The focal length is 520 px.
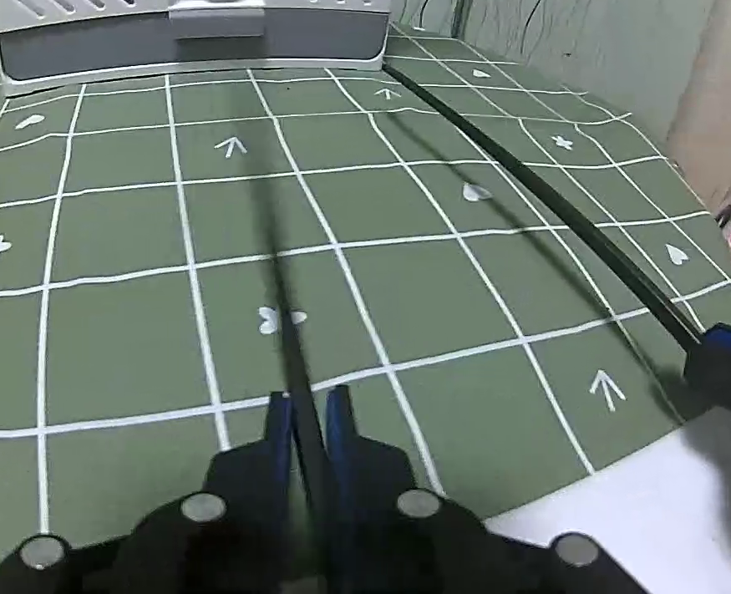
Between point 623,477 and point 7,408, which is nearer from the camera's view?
point 7,408

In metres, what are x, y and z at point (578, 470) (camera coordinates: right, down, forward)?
(0.062, 0.049, 0.132)

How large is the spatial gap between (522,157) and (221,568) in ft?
0.795

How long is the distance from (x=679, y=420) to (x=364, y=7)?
0.270m

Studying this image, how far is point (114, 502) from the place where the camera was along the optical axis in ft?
0.334

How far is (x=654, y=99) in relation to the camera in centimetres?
69.7

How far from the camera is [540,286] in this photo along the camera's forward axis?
0.596 feet

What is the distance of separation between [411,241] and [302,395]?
78 mm

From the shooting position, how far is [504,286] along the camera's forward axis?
177mm

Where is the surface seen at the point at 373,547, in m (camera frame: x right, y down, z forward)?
(0.002, 0.039, 0.073)

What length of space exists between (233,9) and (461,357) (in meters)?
0.225

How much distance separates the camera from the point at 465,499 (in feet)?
0.395

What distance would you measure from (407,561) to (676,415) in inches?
5.07

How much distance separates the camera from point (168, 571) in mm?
61

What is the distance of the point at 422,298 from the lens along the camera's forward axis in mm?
166

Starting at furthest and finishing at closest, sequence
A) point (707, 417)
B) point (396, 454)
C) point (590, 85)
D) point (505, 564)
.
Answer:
point (590, 85) > point (707, 417) > point (396, 454) > point (505, 564)

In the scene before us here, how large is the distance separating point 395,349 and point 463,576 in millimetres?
88

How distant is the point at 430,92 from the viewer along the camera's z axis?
0.297 m

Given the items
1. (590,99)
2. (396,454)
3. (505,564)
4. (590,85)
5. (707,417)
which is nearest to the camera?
(505,564)

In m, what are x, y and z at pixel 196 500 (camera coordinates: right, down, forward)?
(-0.027, 0.034, 0.078)

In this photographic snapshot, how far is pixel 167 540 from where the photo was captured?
0.068 meters

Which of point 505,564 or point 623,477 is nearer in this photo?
point 505,564

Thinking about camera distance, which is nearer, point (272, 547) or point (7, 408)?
point (272, 547)
